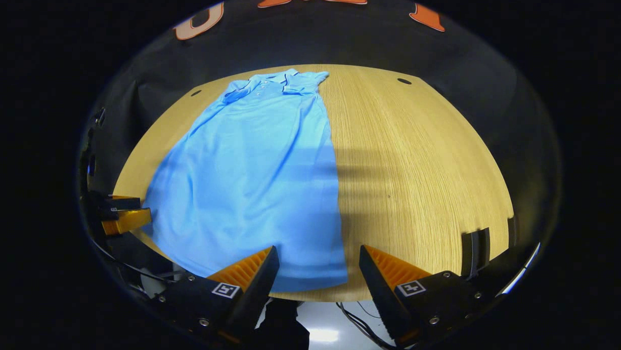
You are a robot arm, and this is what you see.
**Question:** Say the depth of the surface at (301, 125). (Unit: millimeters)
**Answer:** Somewhere near 241 millimeters.

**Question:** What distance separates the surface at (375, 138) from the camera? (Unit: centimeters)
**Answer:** It's 22.5 centimeters away.

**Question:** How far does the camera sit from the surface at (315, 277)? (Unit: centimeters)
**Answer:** Depth: 12.3 centimeters.

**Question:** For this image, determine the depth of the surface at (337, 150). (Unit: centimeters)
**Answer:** Maybe 21.4 centimeters.

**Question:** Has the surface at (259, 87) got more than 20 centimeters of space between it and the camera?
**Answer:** yes

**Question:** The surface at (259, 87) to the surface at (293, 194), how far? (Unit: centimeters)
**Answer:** 37.3 centimeters or so.

